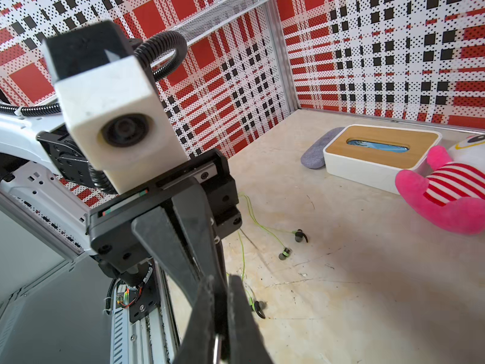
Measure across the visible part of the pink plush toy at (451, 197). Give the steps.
Real span ≈ 13.8 cm
Opposite edges: (451, 147), (451, 231)
Apparent span = 231 - 147 = 84 px
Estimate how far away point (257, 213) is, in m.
0.525
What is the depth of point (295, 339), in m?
0.304
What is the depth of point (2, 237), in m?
0.659
